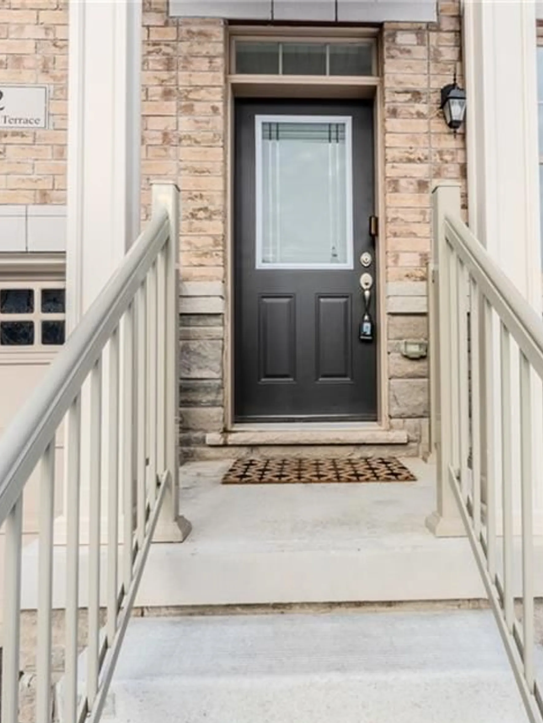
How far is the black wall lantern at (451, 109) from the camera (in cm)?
307.8
